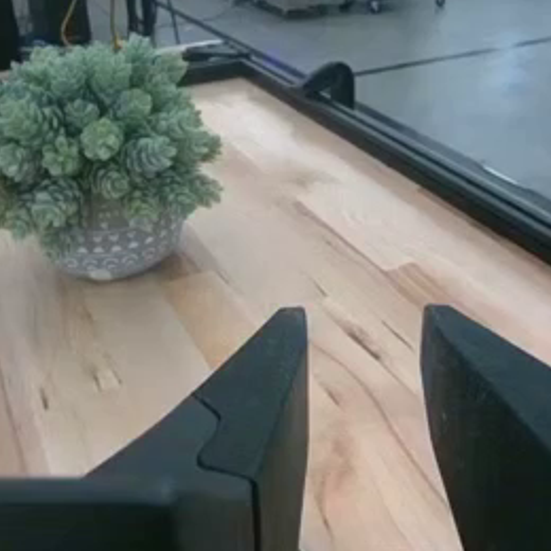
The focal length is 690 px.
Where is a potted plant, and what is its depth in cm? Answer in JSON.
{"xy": [81, 143], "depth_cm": 35.3}
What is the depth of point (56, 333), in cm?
38.5
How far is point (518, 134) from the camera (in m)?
2.680
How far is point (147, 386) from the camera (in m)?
0.346
